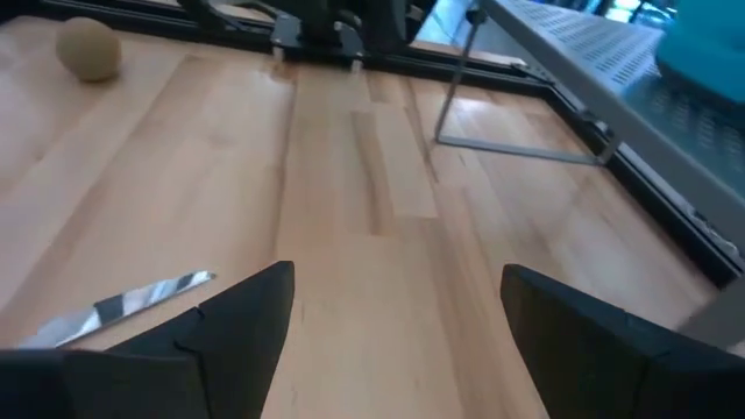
Query: Given the wrist camera frame, should the end effector be moved up or down to point directly at the brownish-green oval fruit? Answer in a sentence.
Result: Per the wrist feed, pointing the jaws at the brownish-green oval fruit needs a move up.
Query: Tell me how much farther the gripper must advance to line up with the brownish-green oval fruit. [inches] Answer in a sentence.
Result: The forward distance from the fingertips along the approach axis to the brownish-green oval fruit is 11.8 in.
Query: Need the left-right offset of the knife wrt the fingertips. [inches] Answer in a sentence.
Result: The left/right gap between the gripper fingers and the knife measures 6.5 in left.
Query: From where this photo was taken, how far away is the knife? [inches] Answer in a sentence.
Result: The estimated depth of the knife from the camera is 8.1 in.
Query: To get my fingers lined up with the brownish-green oval fruit, which way and how far do I move sideways? [inches] Answer in a sentence.
Result: Seen from the wrist camera, the brownish-green oval fruit is offset from the fingertips by 11.1 in left.
